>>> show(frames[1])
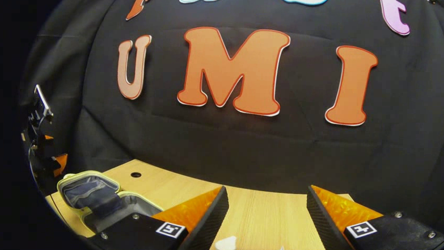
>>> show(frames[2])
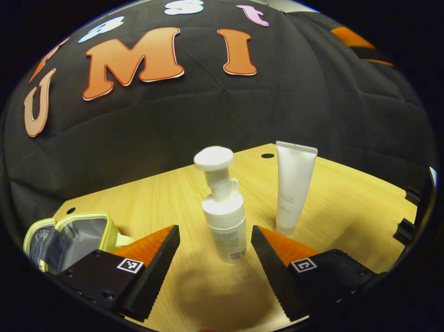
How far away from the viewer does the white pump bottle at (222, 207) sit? 130 mm.
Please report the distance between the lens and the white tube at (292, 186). 181 mm.
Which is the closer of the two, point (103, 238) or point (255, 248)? Point (255, 248).
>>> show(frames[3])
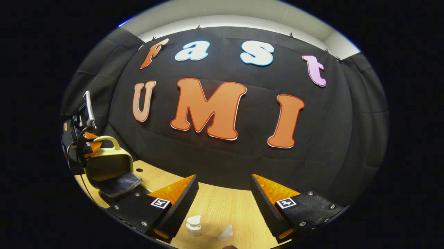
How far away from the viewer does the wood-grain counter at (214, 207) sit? 395 mm.
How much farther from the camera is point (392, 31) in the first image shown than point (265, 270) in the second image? 158 mm.
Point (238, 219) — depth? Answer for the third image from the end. 465 mm.
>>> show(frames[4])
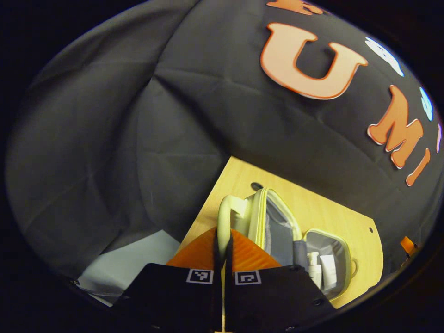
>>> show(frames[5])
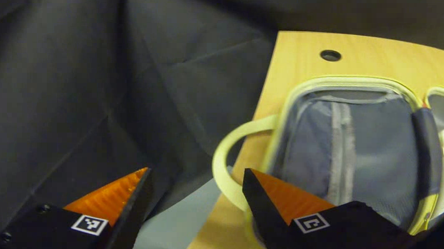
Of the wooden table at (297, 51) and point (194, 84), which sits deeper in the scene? Point (194, 84).
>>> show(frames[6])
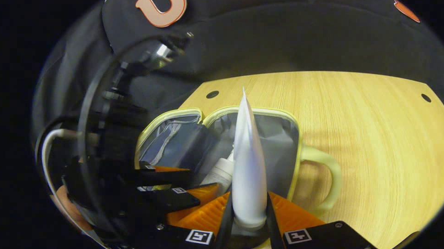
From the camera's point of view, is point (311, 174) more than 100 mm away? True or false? True.
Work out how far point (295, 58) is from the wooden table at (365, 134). 340 mm.
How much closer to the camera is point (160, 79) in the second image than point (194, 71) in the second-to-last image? 184 mm.
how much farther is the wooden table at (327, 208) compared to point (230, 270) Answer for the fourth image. 481 mm.
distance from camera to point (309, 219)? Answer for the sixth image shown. 68 mm.
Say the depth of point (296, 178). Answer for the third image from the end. 600 mm.
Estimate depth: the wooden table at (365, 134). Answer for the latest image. 193 mm.
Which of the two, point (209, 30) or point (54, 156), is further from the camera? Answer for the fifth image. Point (209, 30).
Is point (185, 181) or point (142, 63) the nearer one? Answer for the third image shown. Point (185, 181).
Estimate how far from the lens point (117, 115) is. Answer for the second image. 408 mm.
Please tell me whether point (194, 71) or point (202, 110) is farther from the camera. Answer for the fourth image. Point (202, 110).
